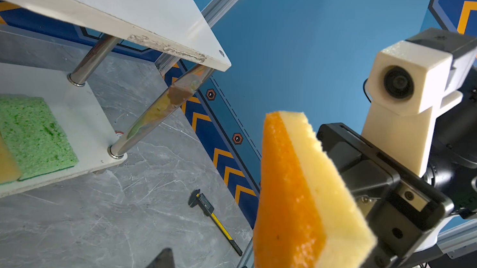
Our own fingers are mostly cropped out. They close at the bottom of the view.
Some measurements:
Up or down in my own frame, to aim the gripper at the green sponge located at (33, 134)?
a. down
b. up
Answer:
a.
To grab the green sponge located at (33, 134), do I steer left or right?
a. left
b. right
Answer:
a.
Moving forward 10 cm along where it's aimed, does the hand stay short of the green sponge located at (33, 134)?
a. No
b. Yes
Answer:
b.
